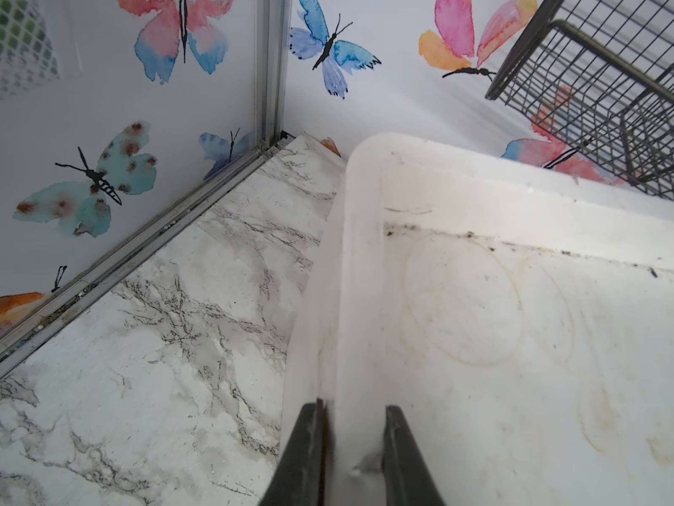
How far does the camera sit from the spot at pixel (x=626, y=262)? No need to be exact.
approx. 0.15 m
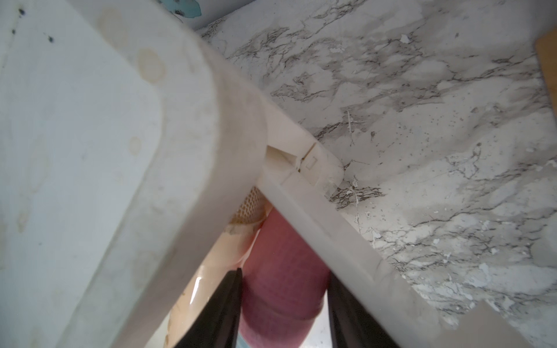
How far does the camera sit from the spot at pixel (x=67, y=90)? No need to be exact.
approx. 0.09 m
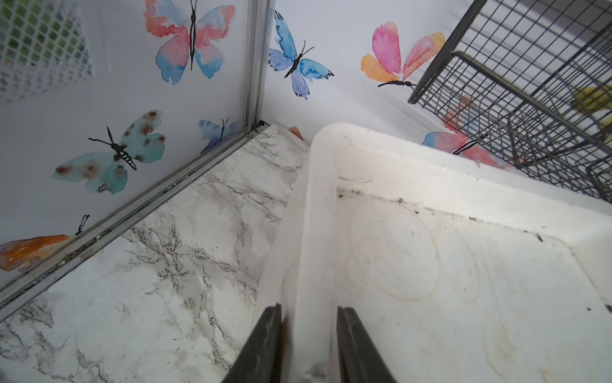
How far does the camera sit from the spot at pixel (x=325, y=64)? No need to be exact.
approx. 0.39 m
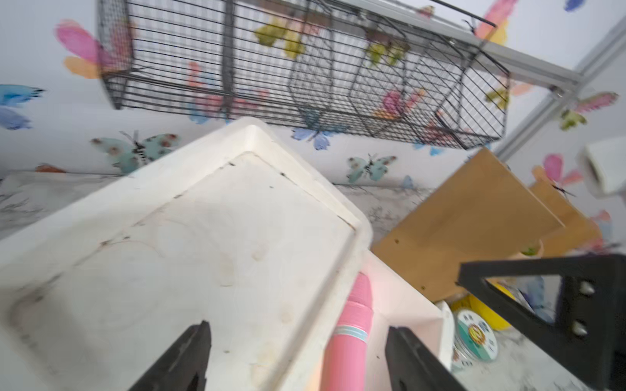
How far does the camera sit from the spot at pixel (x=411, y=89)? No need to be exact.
approx. 0.53 m
